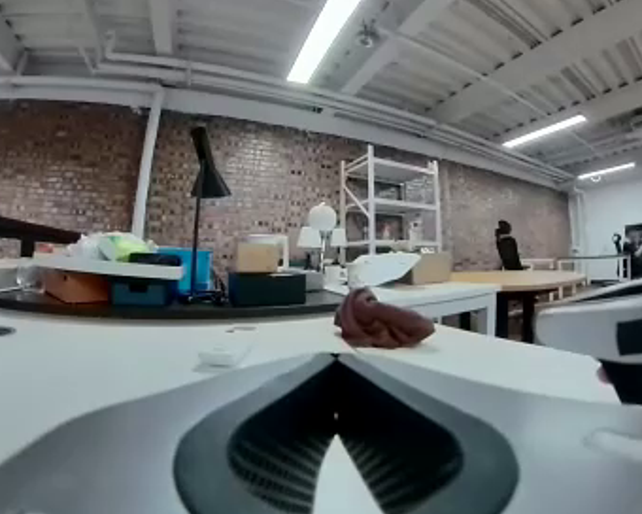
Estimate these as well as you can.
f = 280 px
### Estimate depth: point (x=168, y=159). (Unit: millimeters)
2579 millimeters

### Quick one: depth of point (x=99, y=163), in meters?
2.324 meters

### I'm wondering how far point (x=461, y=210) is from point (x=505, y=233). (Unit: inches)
47.7 inches

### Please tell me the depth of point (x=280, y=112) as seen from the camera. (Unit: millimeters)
3002 millimeters

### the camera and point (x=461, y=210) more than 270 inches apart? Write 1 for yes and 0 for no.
0

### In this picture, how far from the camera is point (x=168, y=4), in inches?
61.4 inches

